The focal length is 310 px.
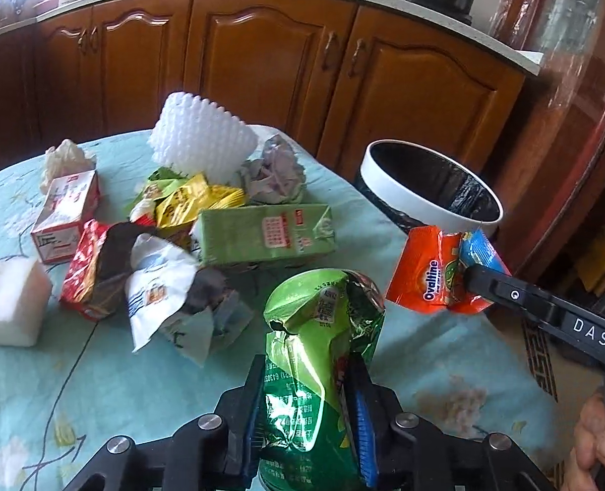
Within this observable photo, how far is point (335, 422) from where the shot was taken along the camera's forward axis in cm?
7.8

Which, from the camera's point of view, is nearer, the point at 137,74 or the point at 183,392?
the point at 183,392

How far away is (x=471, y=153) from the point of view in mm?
744

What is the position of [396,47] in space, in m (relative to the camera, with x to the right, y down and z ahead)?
(0.224, -0.487, 0.639)

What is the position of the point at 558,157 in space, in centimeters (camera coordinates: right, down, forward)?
(65.4, -24.6, 59.6)

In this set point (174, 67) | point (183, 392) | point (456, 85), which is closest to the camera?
point (183, 392)

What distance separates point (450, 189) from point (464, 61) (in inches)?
16.30

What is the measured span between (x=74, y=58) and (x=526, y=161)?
5.061ft

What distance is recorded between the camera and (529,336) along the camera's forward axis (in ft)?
3.29

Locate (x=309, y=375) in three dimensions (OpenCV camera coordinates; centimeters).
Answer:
(0.2, 3.8, 8.7)

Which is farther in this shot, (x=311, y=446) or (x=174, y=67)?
(x=174, y=67)

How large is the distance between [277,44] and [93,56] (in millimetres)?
707

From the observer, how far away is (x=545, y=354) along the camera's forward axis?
3.121ft

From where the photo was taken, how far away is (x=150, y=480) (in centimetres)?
5.5

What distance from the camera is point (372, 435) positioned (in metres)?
0.07

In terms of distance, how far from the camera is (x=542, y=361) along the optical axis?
921mm

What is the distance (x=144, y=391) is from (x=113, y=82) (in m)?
1.12

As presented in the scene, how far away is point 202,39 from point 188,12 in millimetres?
104

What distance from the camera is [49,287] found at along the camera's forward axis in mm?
171

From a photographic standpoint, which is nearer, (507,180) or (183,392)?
(183,392)

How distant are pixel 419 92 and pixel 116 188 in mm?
707

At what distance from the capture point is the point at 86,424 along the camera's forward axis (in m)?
0.14

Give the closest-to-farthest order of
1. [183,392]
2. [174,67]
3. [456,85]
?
[183,392] < [456,85] < [174,67]
